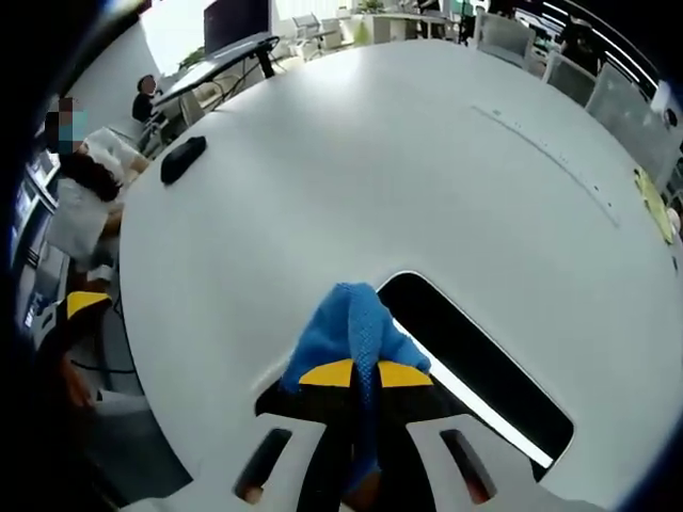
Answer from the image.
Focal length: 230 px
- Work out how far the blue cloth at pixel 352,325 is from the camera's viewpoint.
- That's 112 mm.
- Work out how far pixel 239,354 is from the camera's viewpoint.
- That's 148 mm.
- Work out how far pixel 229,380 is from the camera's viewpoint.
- That's 139 mm.
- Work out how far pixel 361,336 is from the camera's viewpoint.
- That's 108 mm.
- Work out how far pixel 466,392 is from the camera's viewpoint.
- That's 117 mm.
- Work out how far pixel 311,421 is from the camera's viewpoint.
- That's 60 mm.
